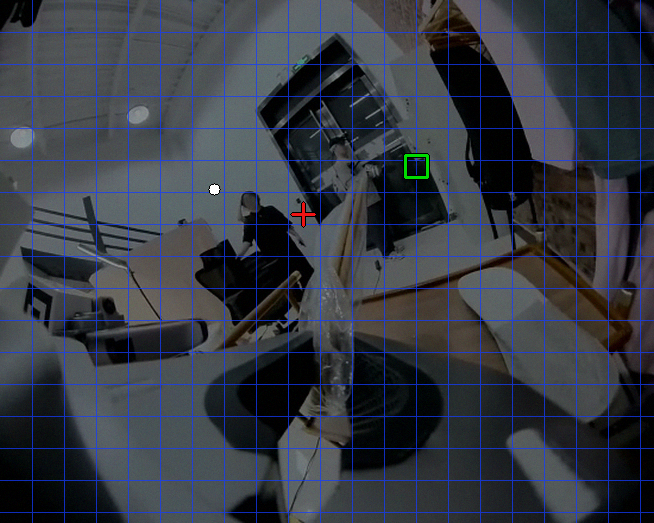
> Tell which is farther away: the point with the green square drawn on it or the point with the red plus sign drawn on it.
The point with the red plus sign drawn on it.
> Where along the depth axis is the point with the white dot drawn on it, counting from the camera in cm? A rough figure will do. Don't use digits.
Three hundred eighty centimetres.
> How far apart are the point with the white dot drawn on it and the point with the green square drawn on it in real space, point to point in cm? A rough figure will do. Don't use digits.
Four hundred thirty-nine centimetres.
